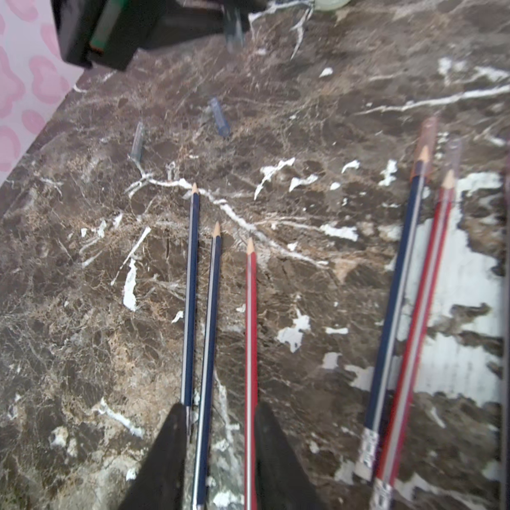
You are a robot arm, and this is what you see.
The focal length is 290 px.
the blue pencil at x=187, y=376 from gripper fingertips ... 3 in
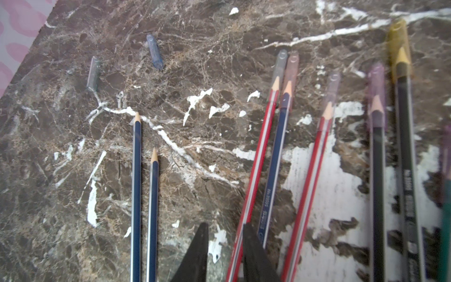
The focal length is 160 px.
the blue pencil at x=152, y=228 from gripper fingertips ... 3 in
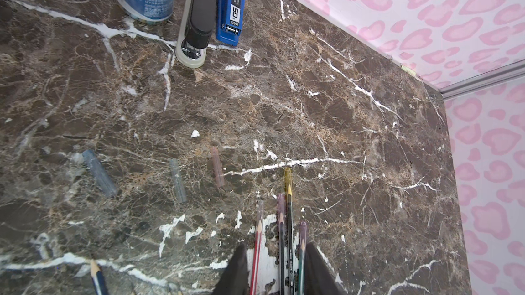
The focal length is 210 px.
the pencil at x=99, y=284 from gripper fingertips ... 8 in
